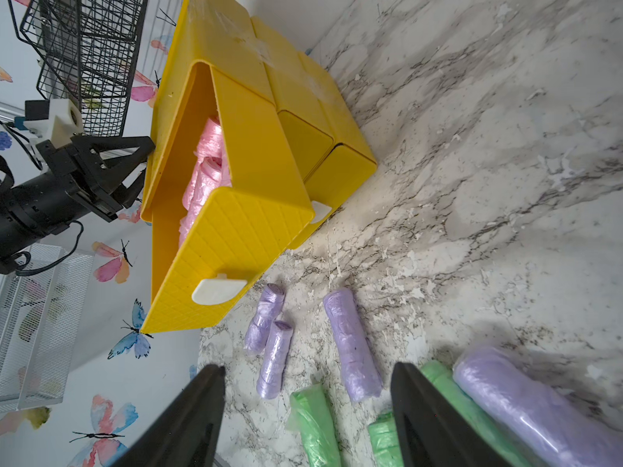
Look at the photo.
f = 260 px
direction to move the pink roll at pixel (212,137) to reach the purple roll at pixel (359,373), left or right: right
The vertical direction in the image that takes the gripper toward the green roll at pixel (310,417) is down.
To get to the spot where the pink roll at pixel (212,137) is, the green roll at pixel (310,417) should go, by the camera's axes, 0.10 m to the left, 0.28 m up and 0.04 m back.
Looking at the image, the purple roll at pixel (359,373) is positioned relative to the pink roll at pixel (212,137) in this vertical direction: down.
